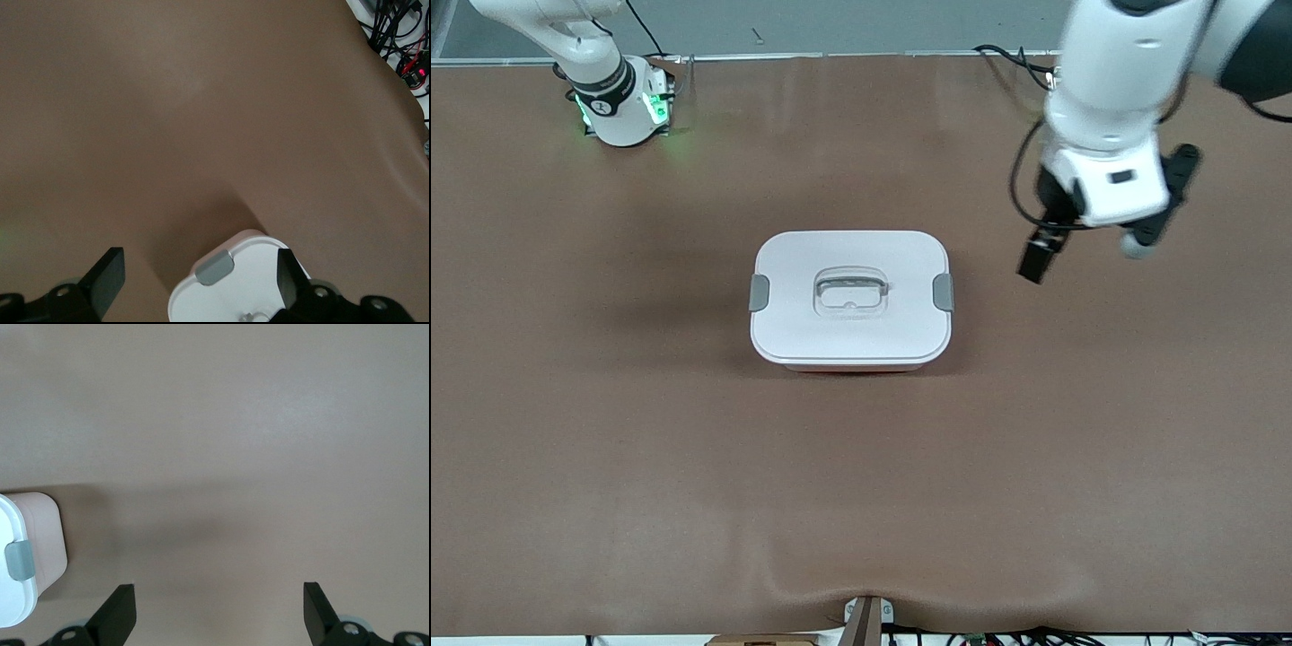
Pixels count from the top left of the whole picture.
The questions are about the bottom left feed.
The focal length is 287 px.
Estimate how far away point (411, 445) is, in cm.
56.2
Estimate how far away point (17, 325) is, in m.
0.56
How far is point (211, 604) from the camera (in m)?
0.63
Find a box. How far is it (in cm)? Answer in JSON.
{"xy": [22, 557], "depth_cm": 47.0}
